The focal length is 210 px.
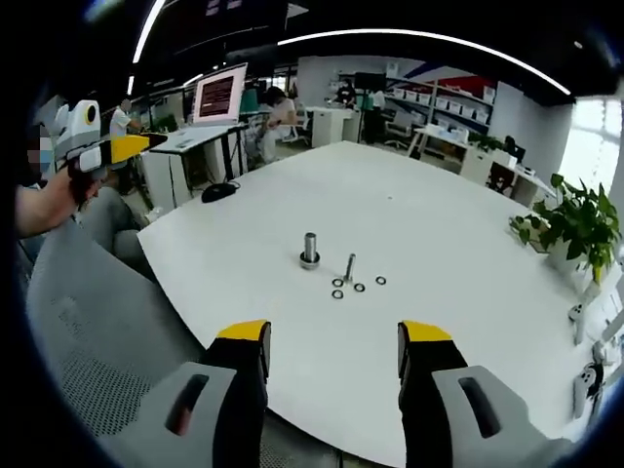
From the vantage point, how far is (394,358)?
23.8 cm

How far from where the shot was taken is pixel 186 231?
16.41 inches

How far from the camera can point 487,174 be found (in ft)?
7.089

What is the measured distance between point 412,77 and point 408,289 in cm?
574.6

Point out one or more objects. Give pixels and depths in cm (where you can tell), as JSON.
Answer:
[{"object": "thinner bolt", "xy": [349, 267], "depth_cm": 32.8}, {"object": "white table", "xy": [429, 224], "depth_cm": 51.1}, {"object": "potted plant", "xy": [576, 219]}, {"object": "grey mesh chair", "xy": [88, 322]}, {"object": "thick threaded stud", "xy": [310, 250], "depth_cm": 34.4}]

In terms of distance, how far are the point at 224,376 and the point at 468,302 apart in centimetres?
40.8

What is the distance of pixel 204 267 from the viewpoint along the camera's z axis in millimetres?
339

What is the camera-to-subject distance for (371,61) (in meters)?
4.100

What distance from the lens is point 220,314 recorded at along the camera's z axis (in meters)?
0.269

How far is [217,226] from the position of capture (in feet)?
1.448

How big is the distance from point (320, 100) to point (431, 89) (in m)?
3.149

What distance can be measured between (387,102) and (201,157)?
464.6 cm

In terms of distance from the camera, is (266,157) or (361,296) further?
(266,157)

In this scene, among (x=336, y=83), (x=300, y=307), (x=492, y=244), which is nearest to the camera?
(x=300, y=307)

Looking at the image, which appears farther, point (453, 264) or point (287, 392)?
point (453, 264)

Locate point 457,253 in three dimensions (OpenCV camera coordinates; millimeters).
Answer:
(310, 51, 425)

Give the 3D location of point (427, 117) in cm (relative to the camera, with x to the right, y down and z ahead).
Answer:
(245.4, -285.7, 413.4)

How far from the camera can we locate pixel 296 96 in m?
5.275
